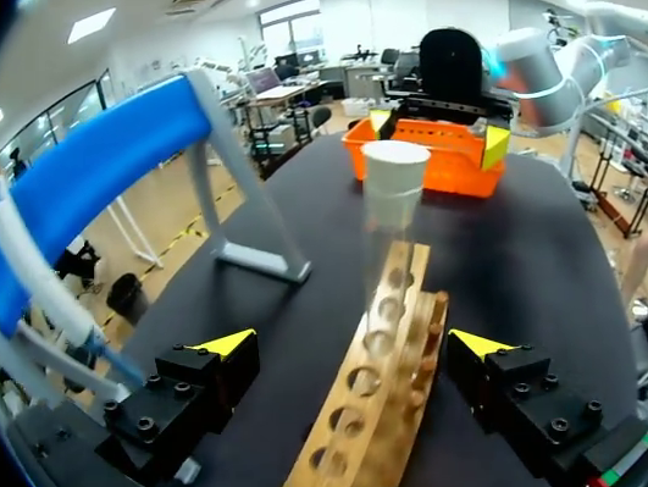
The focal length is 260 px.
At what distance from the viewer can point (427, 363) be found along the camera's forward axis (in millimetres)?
158

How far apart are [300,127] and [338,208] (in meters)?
2.518

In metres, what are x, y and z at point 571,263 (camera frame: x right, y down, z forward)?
(0.364, 0.032, 0.252)

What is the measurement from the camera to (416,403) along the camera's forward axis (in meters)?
0.137

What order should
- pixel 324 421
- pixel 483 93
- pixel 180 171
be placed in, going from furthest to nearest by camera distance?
pixel 180 171 → pixel 483 93 → pixel 324 421

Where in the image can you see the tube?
[388, 241]

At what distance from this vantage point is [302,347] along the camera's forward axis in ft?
0.857

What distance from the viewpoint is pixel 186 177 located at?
283.9 cm

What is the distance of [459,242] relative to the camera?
13.06 inches

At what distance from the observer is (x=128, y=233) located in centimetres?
214.3

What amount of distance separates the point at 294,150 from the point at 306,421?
8.596ft

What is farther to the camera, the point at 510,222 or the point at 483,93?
the point at 510,222

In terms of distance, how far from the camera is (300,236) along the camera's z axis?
0.397 metres

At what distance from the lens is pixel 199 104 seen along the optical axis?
0.652ft

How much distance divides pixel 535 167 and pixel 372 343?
0.619 metres

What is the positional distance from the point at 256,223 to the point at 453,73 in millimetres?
372

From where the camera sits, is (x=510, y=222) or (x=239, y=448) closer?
(x=239, y=448)

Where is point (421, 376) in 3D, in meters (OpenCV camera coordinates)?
(0.073, 0.104, 0.172)
